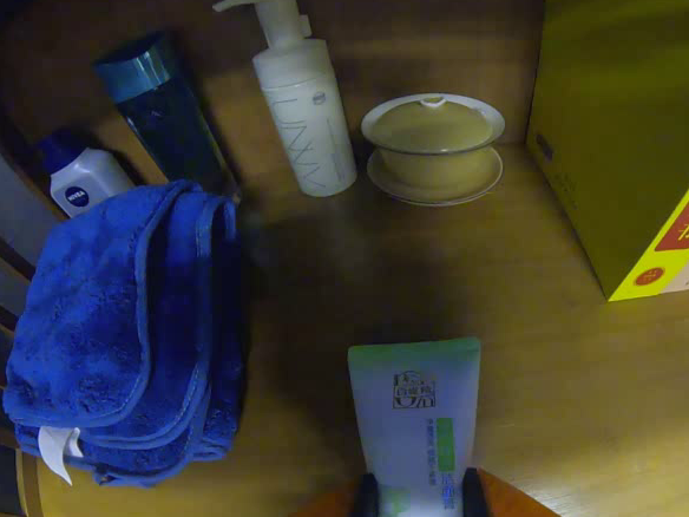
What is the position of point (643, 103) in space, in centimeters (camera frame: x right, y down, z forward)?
(12.5, -9.1, 12.3)

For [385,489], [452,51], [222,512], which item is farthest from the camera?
[452,51]

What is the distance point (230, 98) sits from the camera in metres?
0.25

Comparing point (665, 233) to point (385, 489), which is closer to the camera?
point (385, 489)

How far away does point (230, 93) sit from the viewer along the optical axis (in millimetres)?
246

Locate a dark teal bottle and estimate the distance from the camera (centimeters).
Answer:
(163, 113), 21.4 centimeters

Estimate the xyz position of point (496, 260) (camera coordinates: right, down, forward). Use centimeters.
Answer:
(9.0, -0.1, 22.0)

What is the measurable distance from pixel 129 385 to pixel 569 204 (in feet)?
0.92

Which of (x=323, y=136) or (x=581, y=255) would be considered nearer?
(x=581, y=255)

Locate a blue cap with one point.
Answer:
(60, 148)

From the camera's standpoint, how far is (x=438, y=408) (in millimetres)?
109

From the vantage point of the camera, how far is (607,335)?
0.567 feet

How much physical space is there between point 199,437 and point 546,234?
0.789 ft

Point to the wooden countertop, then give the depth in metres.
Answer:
[623, 408], 0.144 metres

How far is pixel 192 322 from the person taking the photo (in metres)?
0.17

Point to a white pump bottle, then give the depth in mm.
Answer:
(299,102), 215 mm

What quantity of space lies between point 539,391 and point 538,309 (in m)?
0.05

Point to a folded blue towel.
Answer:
[128, 338]

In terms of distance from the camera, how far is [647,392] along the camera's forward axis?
0.477ft

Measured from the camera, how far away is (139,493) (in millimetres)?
168

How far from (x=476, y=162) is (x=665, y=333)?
16.4 cm

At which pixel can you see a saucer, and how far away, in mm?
(434, 201), 246 mm

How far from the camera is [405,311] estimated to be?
0.690 feet
